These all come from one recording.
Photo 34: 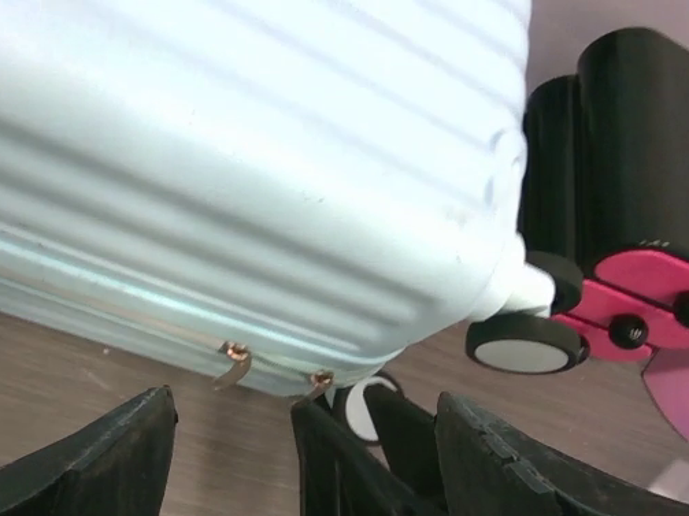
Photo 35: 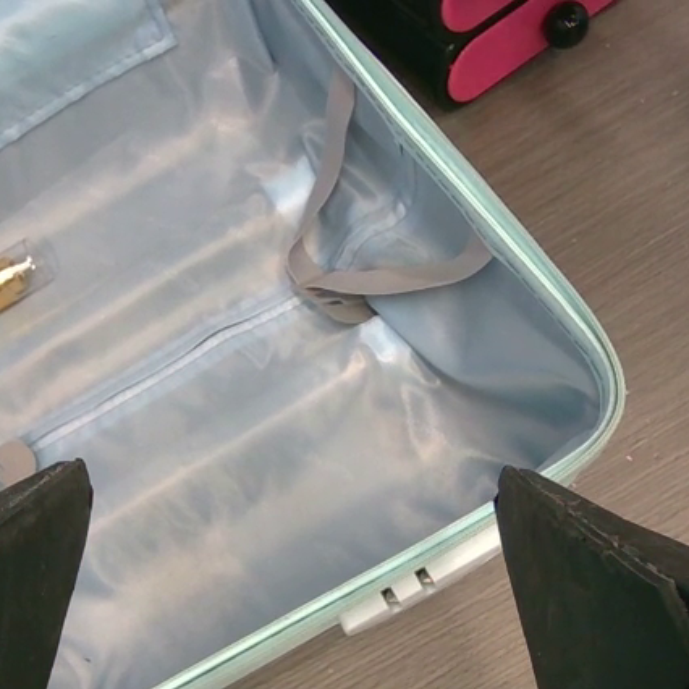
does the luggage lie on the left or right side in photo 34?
Left.

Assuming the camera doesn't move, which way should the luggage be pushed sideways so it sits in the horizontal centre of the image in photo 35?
Right.

